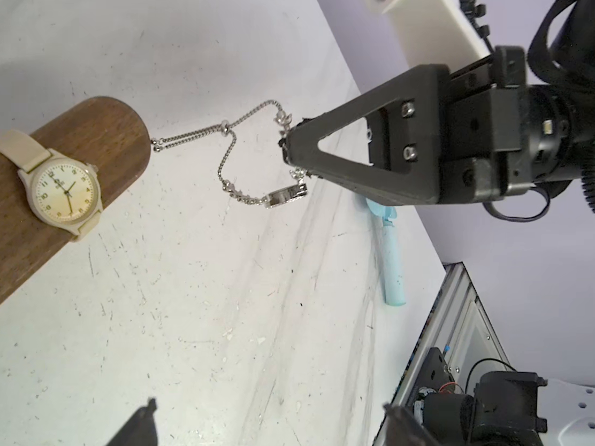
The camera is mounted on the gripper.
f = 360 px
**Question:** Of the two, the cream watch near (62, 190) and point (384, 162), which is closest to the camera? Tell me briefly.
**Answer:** The cream watch near (62, 190) is in front.

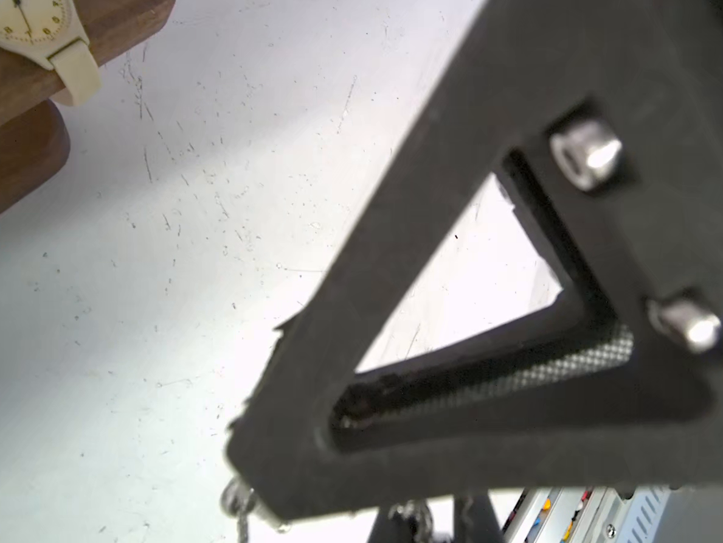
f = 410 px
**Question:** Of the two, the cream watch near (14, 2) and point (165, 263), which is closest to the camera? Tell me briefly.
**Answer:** The cream watch near (14, 2) is in front.

